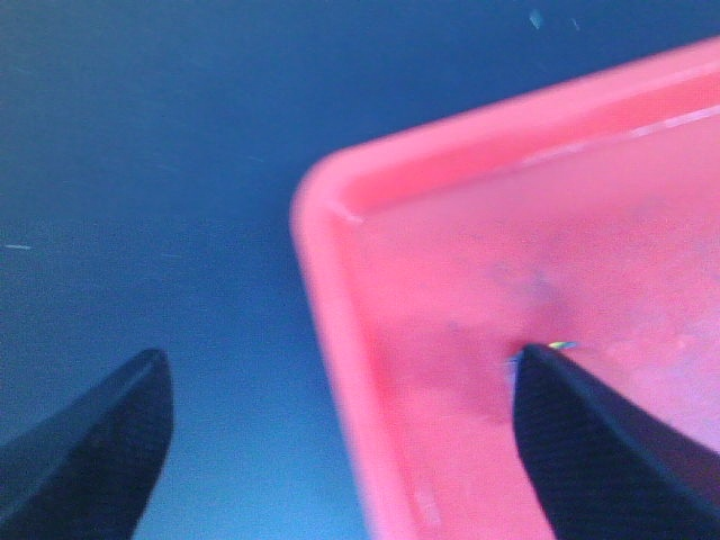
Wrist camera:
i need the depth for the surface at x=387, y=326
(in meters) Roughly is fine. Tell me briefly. From the lens, the surface at x=387, y=326 is about 0.30 m away.
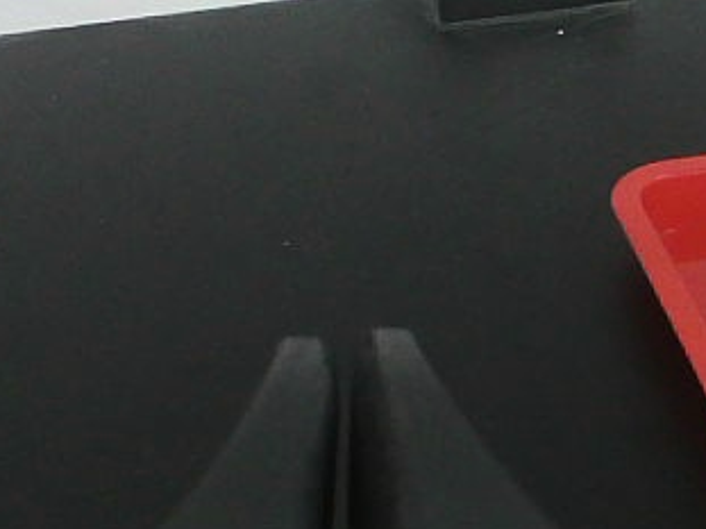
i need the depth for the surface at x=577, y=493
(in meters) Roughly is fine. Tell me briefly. From the lens, the surface at x=577, y=493 is about 0.45 m away.
